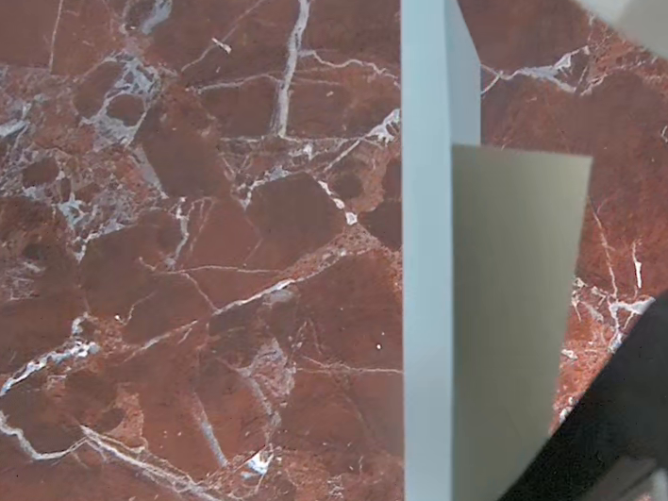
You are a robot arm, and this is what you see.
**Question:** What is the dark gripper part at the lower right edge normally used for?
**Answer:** gripping and holding objects

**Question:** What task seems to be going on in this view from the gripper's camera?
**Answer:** handling a flat-sided object

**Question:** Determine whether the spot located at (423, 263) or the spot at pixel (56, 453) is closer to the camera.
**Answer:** spot located at (423, 263)

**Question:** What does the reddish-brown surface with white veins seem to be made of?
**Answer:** It seems to be made of marble or a marble-look material.

